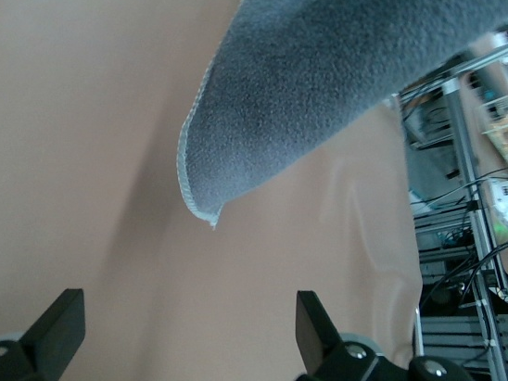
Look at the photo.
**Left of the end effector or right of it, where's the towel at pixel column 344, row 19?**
The towel at pixel column 344, row 19? right.

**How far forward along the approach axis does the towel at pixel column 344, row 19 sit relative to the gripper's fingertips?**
0.015 meters along the approach axis.

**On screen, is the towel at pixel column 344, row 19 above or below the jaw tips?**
The towel at pixel column 344, row 19 appears above the jaw tips in the image.

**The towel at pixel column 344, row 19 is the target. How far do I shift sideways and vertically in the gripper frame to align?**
Move the gripper 0.072 meters to the right and 0.129 meters up.

